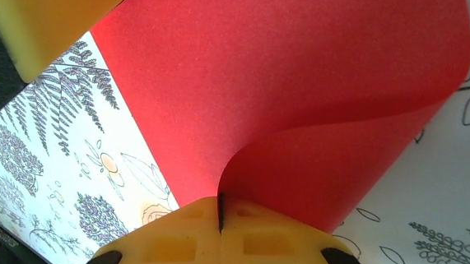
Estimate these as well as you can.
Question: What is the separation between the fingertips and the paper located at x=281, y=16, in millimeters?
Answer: About 59 millimeters from the paper located at x=281, y=16.

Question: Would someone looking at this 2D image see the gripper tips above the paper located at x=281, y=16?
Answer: No.

